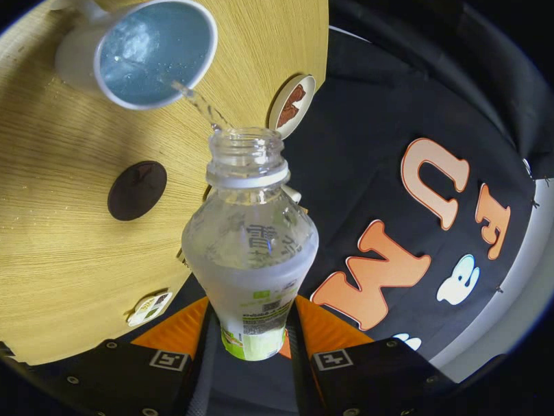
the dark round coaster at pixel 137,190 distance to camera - 28 centimetres
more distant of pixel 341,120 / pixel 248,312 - pixel 341,120
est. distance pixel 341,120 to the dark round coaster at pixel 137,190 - 68 centimetres
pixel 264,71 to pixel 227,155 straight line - 39 centimetres
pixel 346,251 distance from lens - 65 centimetres
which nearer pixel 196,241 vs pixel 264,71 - pixel 196,241
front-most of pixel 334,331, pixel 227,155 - pixel 227,155
